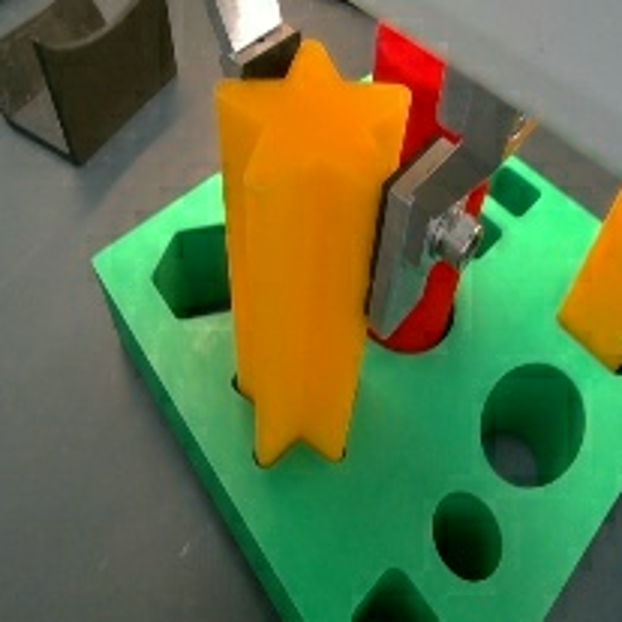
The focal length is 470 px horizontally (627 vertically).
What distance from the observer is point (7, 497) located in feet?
0.762

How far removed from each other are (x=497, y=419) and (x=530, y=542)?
7.3cm

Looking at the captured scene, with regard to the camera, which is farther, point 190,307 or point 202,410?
point 190,307

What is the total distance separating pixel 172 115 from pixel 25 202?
0.415 feet

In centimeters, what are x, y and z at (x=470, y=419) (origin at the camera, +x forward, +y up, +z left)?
(20.7, -3.6, -6.9)

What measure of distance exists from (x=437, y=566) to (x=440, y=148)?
0.120 meters

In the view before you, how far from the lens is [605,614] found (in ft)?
0.707

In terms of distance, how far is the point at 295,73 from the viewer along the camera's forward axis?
0.443 feet

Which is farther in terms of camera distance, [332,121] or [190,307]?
[190,307]

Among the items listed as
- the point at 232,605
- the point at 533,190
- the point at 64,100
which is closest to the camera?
the point at 232,605

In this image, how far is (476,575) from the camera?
20.8 cm

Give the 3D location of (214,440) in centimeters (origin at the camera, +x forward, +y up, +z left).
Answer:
(19.8, -4.1, 4.1)

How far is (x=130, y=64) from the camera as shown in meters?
0.375

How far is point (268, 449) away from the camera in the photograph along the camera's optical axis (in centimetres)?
18.5

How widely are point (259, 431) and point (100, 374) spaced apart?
5.47 inches

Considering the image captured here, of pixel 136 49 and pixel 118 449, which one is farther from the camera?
pixel 136 49

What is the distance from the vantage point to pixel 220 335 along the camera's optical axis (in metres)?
0.224

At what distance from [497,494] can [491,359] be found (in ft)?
0.166

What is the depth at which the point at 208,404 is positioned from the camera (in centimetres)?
20.6

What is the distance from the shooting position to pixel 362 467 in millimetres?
194

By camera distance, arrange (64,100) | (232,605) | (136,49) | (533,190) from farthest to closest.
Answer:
(136,49)
(64,100)
(533,190)
(232,605)

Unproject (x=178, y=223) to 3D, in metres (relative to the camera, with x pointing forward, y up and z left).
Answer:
(0.259, 0.036, 0.073)

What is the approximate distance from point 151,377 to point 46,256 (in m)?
0.142
